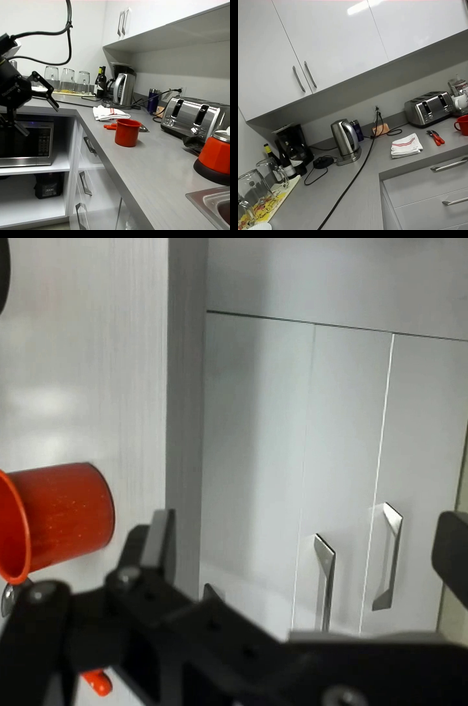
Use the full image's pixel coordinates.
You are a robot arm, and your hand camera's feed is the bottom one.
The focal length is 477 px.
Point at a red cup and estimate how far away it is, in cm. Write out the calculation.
Pixel: (69, 514)
Edges: (26, 470), (65, 560)
Apparent size = √((65 − 26)² + (560 − 470)²) = 98 px
Actual size ≈ 7.6 cm
Depth = focal length × actual size / apparent size = 477 × 7.6 / 98 = 37.0 cm
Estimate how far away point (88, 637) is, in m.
0.109
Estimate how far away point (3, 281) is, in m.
0.458
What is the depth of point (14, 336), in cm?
47.6
